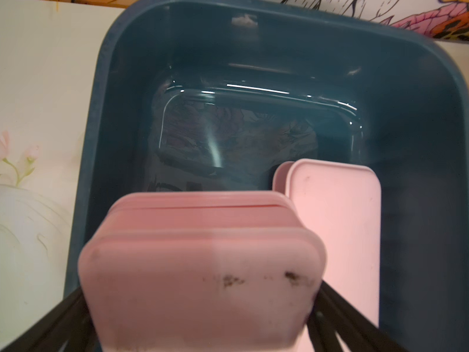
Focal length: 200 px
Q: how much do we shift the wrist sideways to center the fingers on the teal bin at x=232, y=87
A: 2.6cm to the right
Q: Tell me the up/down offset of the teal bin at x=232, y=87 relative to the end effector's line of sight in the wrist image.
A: 6.9cm up
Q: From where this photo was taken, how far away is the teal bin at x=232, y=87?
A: Approx. 18.9cm
